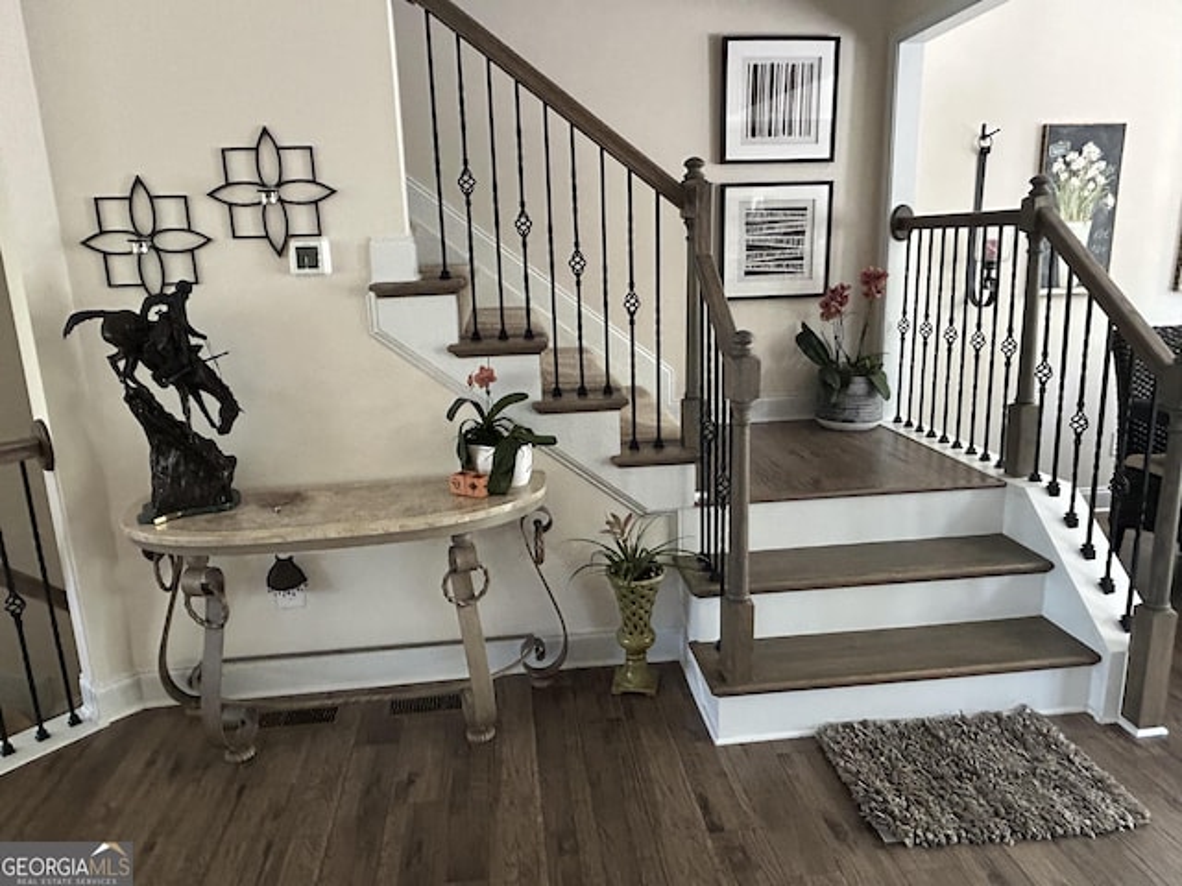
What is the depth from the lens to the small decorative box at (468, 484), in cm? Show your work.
Edges: (448, 484), (487, 484)
Real size across the view ≈ 11.9 cm
Apparent size = 487 - 448 = 39 px
Focal length ≈ 850 px
Depth = focal length * real size / apparent size = 850 * 11.9 / 39 = 259.4 cm
